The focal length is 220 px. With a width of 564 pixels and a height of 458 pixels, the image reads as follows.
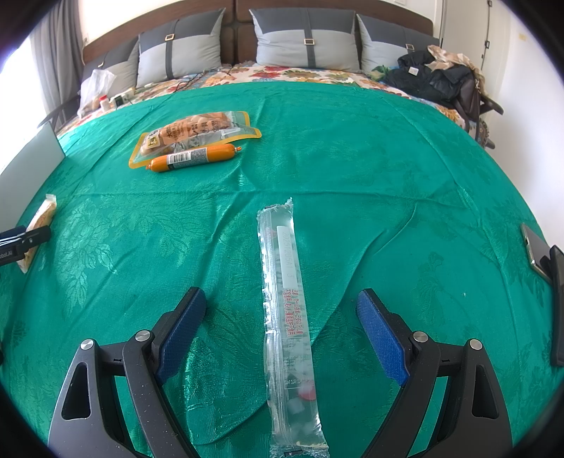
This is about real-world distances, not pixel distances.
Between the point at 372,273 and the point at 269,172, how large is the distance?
0.120 meters

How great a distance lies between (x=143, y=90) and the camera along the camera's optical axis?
817mm

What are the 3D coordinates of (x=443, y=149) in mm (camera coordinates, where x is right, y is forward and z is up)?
(246, 236, 124)

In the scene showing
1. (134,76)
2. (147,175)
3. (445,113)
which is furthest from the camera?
(134,76)

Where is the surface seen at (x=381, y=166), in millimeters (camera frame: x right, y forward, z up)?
(104, 196, 68)

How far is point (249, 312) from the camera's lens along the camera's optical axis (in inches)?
4.50

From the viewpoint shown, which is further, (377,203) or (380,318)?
(377,203)

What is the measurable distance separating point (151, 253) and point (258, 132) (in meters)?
0.168

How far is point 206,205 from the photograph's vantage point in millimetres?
164

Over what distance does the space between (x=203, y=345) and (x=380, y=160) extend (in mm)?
225

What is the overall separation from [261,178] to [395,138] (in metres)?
0.197

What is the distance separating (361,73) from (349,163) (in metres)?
1.109

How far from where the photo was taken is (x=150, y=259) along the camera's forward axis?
134mm

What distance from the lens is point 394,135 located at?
24.7 centimetres

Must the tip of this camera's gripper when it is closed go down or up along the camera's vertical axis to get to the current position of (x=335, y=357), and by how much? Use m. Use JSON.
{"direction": "down", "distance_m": 0.028}

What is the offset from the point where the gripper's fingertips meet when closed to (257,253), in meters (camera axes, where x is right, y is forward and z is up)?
(-0.015, 0.007, 0.024)

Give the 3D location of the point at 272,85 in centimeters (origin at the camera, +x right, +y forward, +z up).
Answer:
(-1.3, 38.4, 31.5)

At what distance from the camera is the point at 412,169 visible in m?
0.196

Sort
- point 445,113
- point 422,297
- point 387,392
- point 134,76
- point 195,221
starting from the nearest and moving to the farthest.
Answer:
1. point 387,392
2. point 422,297
3. point 195,221
4. point 445,113
5. point 134,76

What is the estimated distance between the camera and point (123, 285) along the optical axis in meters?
0.119

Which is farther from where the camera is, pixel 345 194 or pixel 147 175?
pixel 147 175

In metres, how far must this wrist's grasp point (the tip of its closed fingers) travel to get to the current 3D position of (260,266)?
0.021

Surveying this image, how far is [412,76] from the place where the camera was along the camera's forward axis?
0.707 m

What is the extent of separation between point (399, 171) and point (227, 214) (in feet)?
0.567

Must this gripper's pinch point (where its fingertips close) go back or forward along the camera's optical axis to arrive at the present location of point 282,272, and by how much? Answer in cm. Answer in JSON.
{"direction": "back", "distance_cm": 1.8}

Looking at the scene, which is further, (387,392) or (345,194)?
(345,194)

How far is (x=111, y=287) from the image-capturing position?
11.8 centimetres
